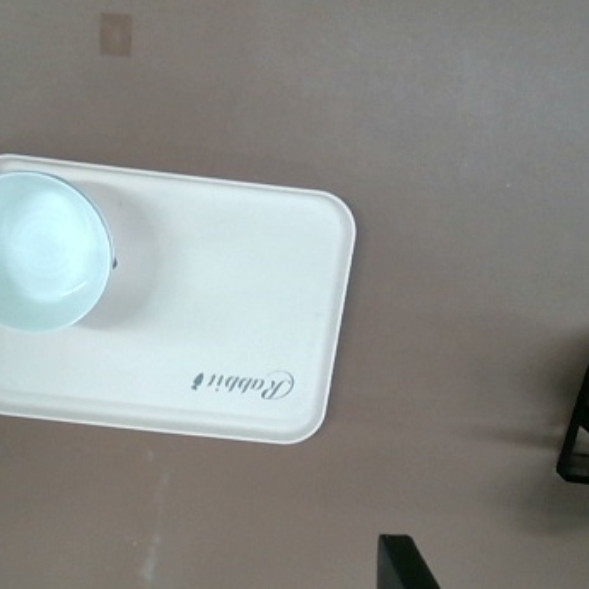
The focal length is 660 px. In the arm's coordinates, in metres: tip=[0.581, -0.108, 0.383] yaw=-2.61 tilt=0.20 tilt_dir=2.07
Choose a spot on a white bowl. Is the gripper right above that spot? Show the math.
White bowl: at (29, 241)
Going straight down, the gripper lands at: (216, 240)
Gap right in the image ≈ -0.146 m
Gap up in the image ≈ 0.006 m
Image right, in the arm's axes = (cos(yaw), sin(yaw)) = (cos(-2.61), sin(-2.61)) = (-0.862, -0.507)
Image up, in the arm's axes = (-sin(yaw), cos(yaw)) = (0.507, -0.862)
Move = gap right · image right + gap up · image up = -0.146 · (-0.862, -0.507) + 0.006 · (0.507, -0.862) = (0.129, 0.069) m
New position = tip + move = (0.581, -0.108) + (0.129, 0.069) = (0.710, -0.039) m
Distance to move = √(0.129² + 0.069²) = 0.146 m
Lined up (within 0.02 m)? 0.146 ≥ 0.02, so no
